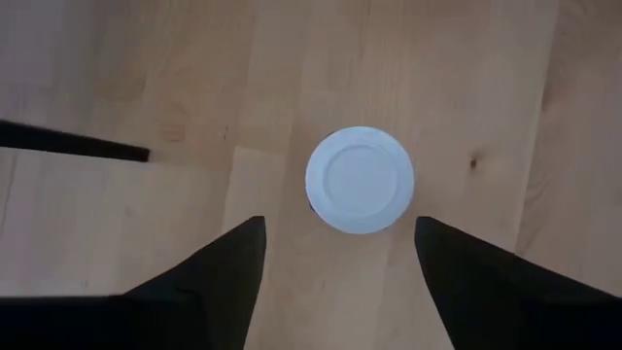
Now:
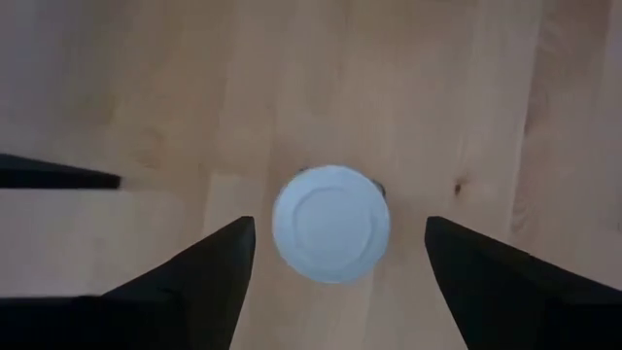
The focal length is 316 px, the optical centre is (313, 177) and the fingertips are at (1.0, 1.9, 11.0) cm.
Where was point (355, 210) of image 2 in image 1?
[383, 167]
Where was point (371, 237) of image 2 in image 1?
[397, 192]
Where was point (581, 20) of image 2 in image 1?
out of view
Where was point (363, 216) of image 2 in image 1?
[391, 173]
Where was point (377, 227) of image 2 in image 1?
[402, 183]
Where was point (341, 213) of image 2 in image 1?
[370, 170]
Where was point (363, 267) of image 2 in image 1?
[386, 221]
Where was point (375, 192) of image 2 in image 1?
[402, 152]
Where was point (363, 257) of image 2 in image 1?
[388, 209]
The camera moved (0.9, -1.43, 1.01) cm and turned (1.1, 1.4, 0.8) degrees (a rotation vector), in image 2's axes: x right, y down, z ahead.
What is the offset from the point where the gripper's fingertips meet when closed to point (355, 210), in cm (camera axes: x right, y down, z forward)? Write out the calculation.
Same point in image 1: (383, 167)
Lens distortion: small
Corrected for the turn = (383, 167) rotated by (-1.1, -1.4, -0.8) degrees = (375, 172)
Shift in y = 172 - 210 = -38 px
Pixels from centre = 172 - 177 = -5 px
Depth = (focal length · move down - pixels from centre · move ahead) / shift = (316 · (-1.43) - (-5) · 1.01) / (-38) = (-451.88 - (-5.05)) / (-38) = -446.83 / (-38) = 11.8 cm
Right of the camera = (x - centre x) · depth / focal length = (355 - 313) · 11.8 / 316 = 1.6 cm
Down from the camera = (y - centre y) · depth / focal length = (210 - 177) · 11.8 / 316 = 1.2 cm
Offset = (right, down, depth) - fingertips = (1.6, 1.2, 11.8) - (1.0, 1.9, 11.0) = (0.6, -0.7, 0.8) cm
Is that point where the fingertips would close? maybe
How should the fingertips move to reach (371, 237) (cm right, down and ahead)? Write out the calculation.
Same point in image 1: (397, 192)
Lens distortion: small
Corrected for the turn = (397, 192) rotated by (-1.1, -1.4, -0.8) degrees = (389, 197)
Shift in y = 197 - 237 = -40 px
Pixels from centre = 197 - 177 = 20 px
Depth = (focal length · move down - pixels from centre · move ahead) / shift = (316 · (-1.43) - 20 · 1.01) / (-40) = (-451.88 - 20.2) / (-40) = -472.08 / (-40) = 11.8 cm
Right of the camera = (x - centre x) · depth / focal length = (371 - 313) · 11.8 / 316 = 2.2 cm
Down from the camera = (y - centre y) · depth / focal length = (237 - 177) · 11.8 / 316 = 2.2 cm
Offset = (right, down, depth) - fingertips = (2.2, 2.2, 11.8) - (1.0, 1.9, 11.0) = (1.2, 0.3, 0.8) cm
Is that point where the fingertips would close? maybe
